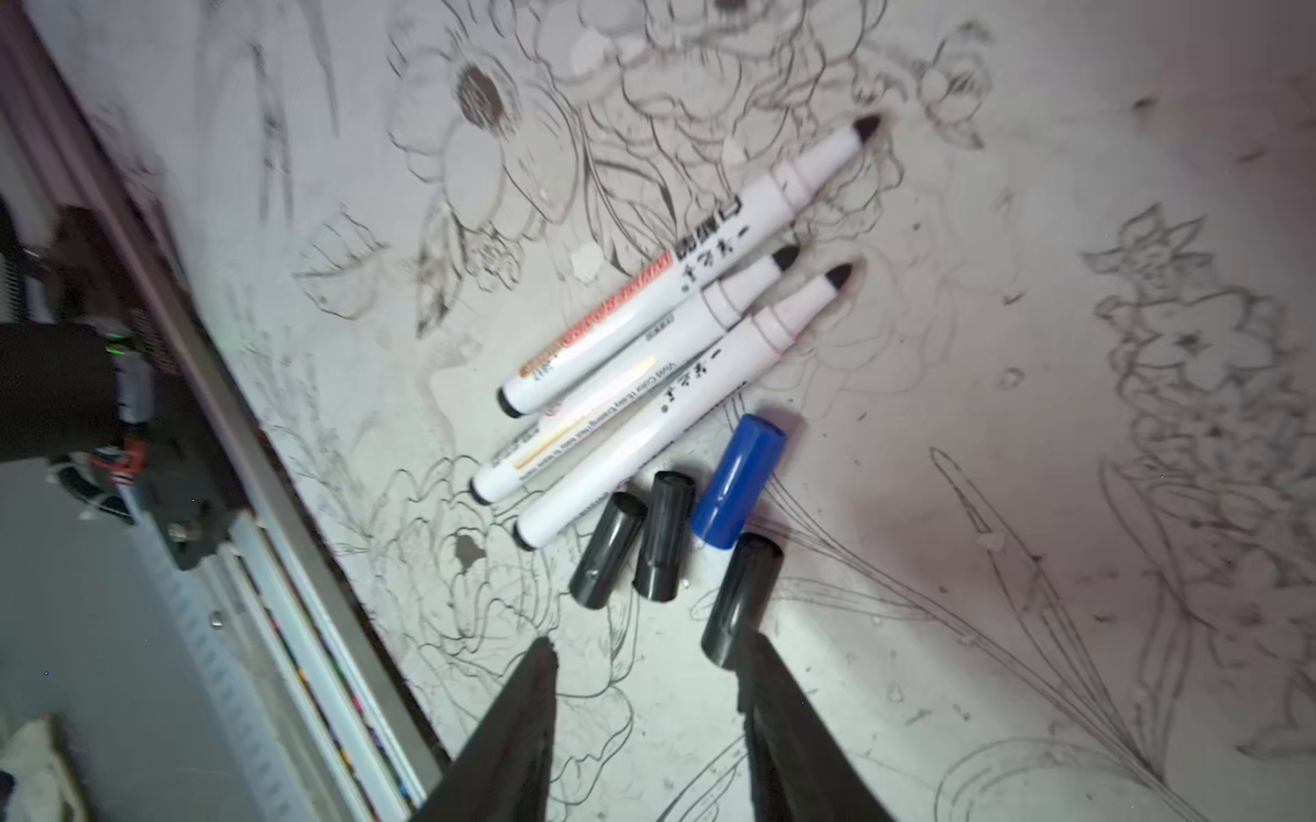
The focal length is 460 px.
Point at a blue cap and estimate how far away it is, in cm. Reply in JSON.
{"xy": [751, 455], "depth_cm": 12.2}
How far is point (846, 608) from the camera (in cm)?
12.7
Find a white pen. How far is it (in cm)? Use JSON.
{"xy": [770, 201], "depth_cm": 11.1}
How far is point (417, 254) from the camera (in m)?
0.17
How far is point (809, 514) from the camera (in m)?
0.13
